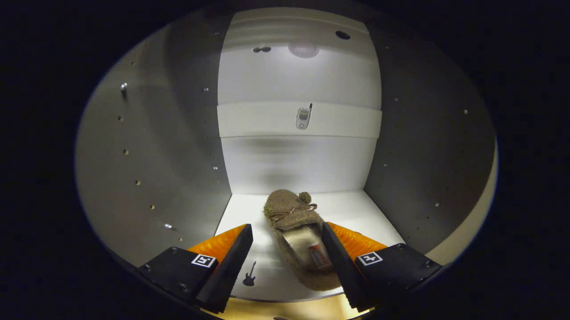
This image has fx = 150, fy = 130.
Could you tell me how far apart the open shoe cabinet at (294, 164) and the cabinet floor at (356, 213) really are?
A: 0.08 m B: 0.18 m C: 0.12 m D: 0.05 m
B
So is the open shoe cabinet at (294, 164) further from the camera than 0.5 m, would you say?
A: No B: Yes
A
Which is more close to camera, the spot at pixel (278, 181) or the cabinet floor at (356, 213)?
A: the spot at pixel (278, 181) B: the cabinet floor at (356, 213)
B
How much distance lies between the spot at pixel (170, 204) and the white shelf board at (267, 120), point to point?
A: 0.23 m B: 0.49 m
A
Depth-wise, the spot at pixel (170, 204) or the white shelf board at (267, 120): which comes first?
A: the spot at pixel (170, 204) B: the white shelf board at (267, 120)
A
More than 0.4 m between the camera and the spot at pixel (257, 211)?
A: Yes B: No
B
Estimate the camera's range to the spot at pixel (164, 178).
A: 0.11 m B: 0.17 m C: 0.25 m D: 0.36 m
A
